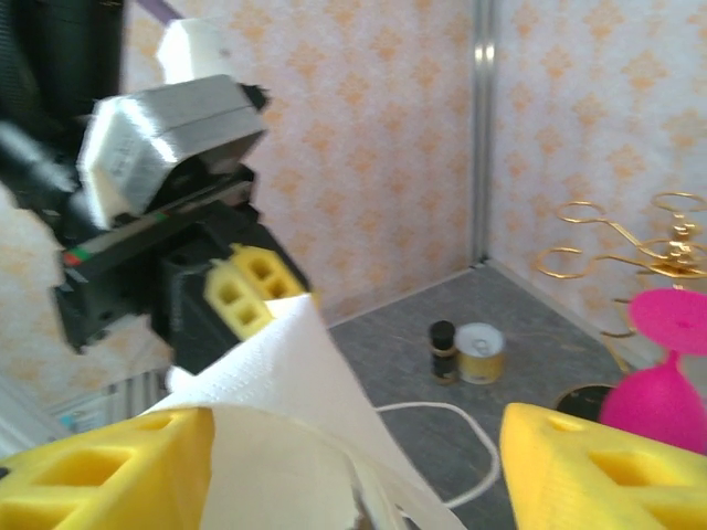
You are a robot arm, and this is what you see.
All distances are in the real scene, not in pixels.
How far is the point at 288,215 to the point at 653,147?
0.563 m or so.

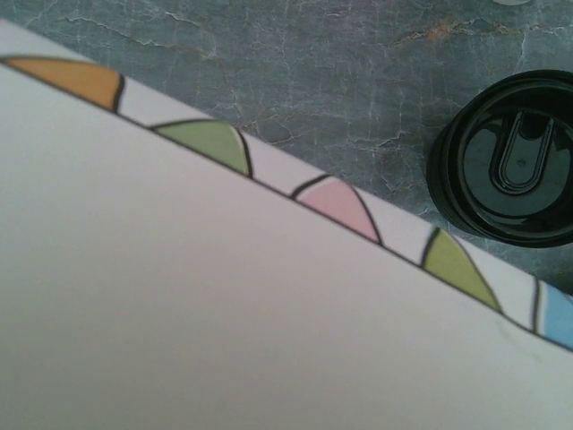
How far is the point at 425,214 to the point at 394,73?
0.102 m or so.

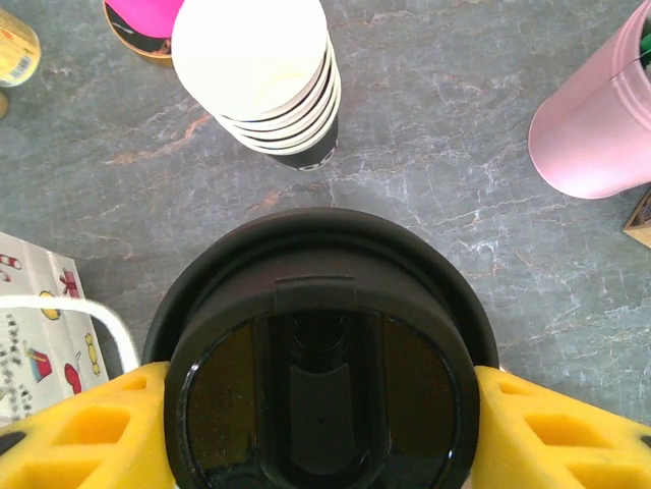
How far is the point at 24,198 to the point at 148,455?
0.470 m or so.

